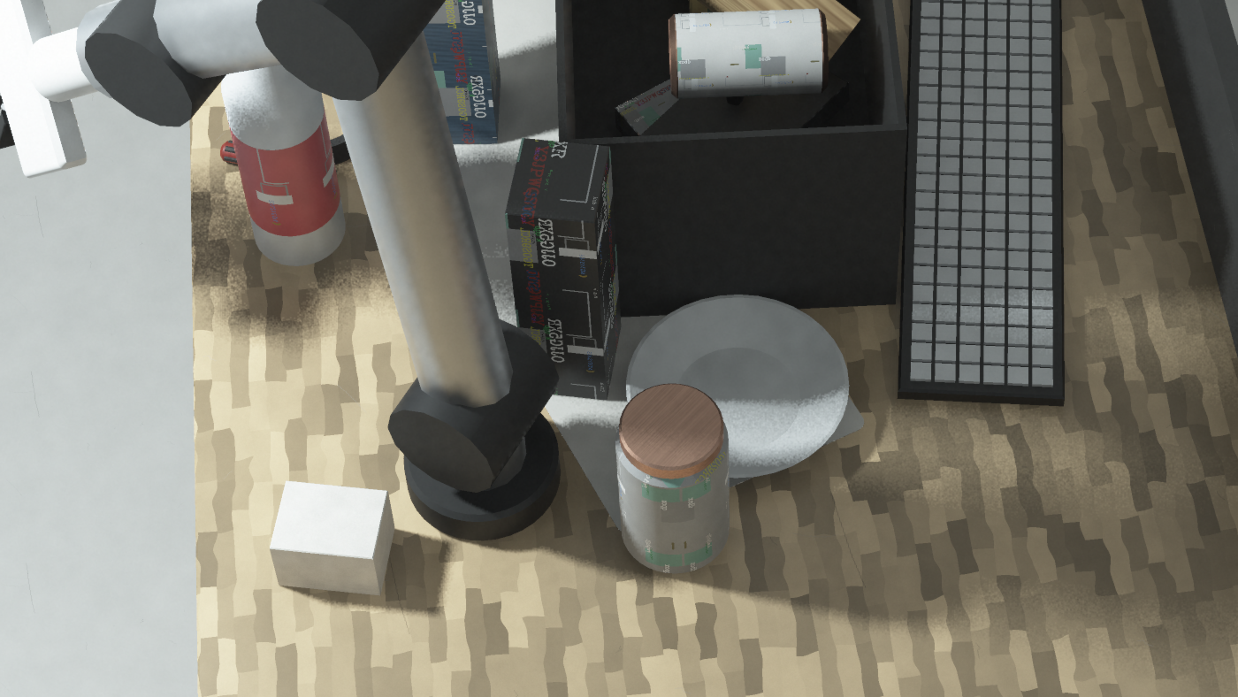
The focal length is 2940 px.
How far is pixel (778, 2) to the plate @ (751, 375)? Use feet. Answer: 1.0 ft
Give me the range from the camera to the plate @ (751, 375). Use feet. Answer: 7.6 ft
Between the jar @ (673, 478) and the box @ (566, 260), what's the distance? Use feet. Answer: 0.6 ft
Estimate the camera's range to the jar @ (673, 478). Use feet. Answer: 7.0 ft
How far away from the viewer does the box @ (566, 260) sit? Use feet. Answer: 7.1 ft
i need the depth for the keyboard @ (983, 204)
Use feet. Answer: 7.9 ft
